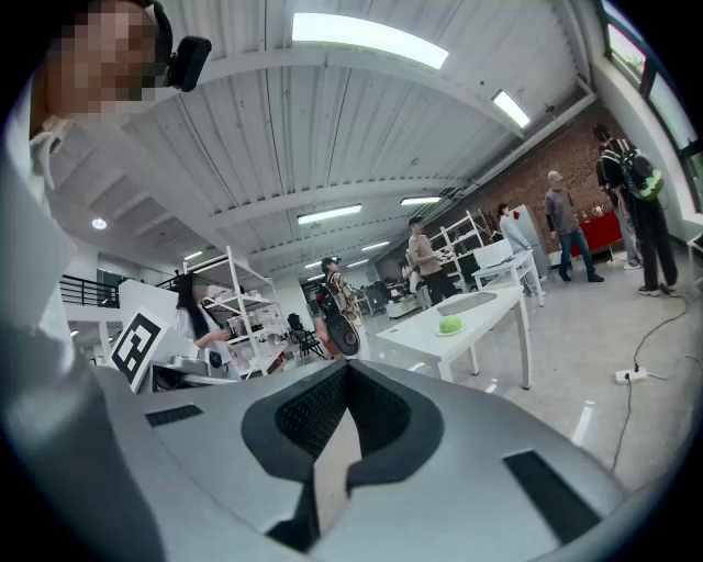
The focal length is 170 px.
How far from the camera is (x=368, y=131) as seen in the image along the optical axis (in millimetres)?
1674

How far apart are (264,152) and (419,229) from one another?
2396 mm

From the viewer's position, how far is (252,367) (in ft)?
5.176

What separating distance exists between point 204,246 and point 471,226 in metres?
6.390

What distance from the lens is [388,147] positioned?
2.044m

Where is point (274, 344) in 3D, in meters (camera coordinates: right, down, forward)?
(-1.446, 1.236, 2.885)

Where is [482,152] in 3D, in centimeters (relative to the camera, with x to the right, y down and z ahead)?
(276.2, -265.6, 239.3)

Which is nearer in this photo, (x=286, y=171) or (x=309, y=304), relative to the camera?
(x=286, y=171)

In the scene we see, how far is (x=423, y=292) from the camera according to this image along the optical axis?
4.129 meters

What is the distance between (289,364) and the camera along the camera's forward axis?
2.953m

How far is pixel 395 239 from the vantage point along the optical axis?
587.6 cm

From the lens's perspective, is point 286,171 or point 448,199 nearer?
point 286,171

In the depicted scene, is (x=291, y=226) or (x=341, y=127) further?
(x=291, y=226)

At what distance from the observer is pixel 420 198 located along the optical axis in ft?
10.769

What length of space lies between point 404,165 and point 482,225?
8.882 ft

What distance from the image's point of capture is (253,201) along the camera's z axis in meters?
2.225

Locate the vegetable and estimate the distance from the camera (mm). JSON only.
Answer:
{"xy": [449, 325], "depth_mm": 650}

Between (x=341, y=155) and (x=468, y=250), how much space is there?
4246 mm
